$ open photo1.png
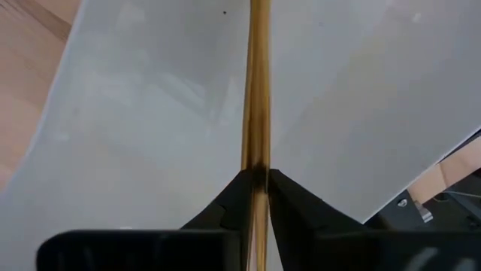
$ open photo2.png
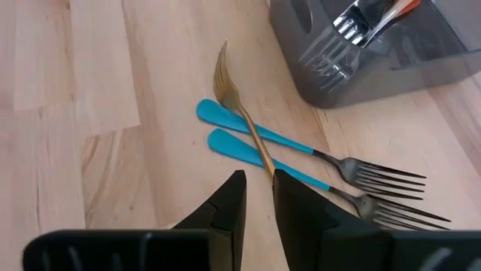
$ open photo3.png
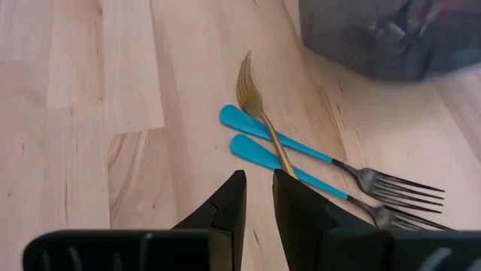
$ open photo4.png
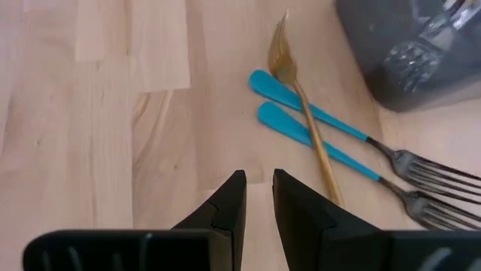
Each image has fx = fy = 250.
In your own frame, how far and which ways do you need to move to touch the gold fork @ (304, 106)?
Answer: 0.038 meters right, 0.012 meters up and 0.084 meters forward.
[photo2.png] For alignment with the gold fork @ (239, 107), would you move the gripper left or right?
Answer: Left.
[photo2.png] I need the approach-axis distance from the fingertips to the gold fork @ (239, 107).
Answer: 0.101 meters.
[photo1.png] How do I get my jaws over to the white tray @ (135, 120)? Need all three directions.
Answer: 0.073 meters left, 0.013 meters up and 0.046 meters forward.
